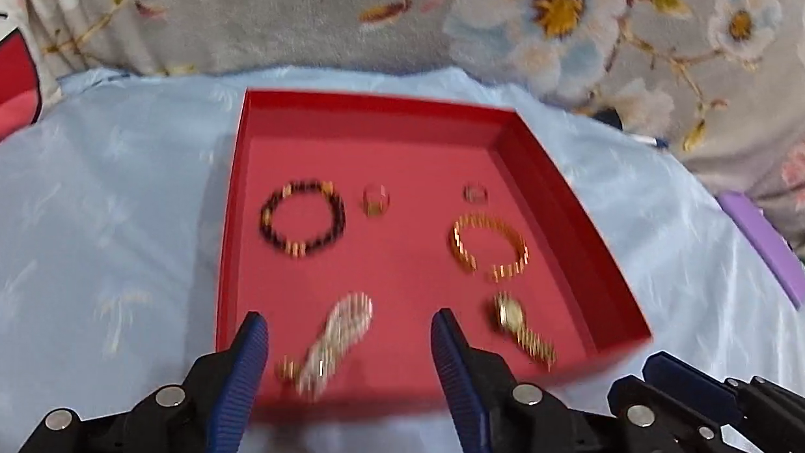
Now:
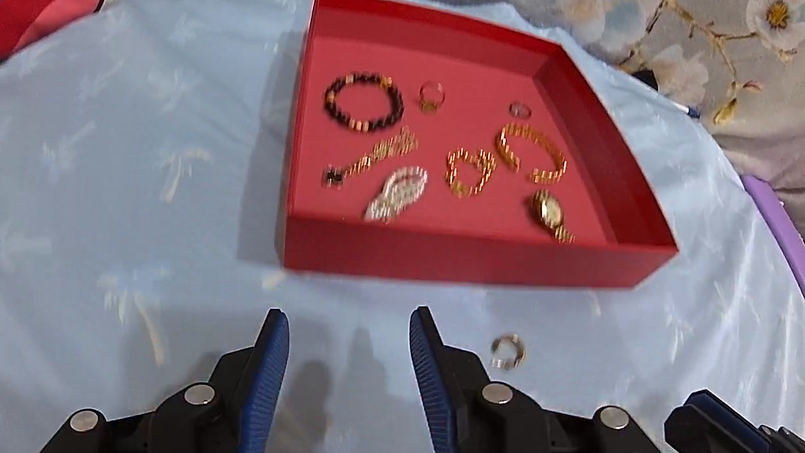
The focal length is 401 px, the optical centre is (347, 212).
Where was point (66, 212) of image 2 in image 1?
[19, 366]
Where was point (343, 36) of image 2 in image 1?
[280, 136]
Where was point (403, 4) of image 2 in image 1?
[340, 94]
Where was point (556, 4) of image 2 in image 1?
[508, 59]
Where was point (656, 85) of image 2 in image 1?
[620, 123]
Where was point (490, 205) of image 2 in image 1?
hidden
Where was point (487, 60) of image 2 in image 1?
[436, 139]
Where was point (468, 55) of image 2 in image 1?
[416, 137]
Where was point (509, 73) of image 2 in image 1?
[461, 149]
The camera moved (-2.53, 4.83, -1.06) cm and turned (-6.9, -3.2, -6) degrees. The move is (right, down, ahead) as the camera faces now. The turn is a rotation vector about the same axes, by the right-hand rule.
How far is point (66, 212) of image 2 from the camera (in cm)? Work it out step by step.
Match in image 1: (19, 366)
Lens distortion: too large to triangulate
Depth ~ 18.8 cm
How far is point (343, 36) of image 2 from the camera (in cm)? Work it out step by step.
Match in image 1: (280, 136)
Lens distortion: too large to triangulate
Depth ~ 33.5 cm
